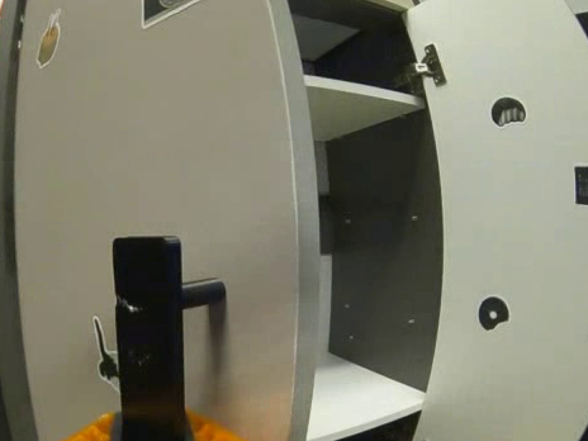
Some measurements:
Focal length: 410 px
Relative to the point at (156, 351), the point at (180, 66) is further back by 4.8 centimeters.
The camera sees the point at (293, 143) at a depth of 12.4 centimeters.
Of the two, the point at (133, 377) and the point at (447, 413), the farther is the point at (447, 413).
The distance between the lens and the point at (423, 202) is 52.9 centimeters.
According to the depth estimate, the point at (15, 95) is 24.7 centimeters from the camera.
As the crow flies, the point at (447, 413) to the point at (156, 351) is 49.9 centimeters.
